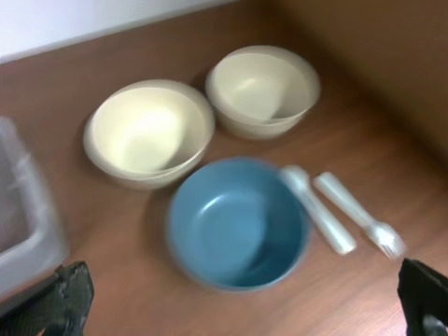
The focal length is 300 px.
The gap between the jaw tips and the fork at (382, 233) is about 39.1 centimetres.
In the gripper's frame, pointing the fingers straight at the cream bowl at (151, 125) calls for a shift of 14.5 centimetres to the left and 7.5 centimetres down.
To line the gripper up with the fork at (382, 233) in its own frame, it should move 20.2 centimetres to the right and 19.0 centimetres down.
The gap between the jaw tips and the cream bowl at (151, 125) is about 44.6 centimetres.
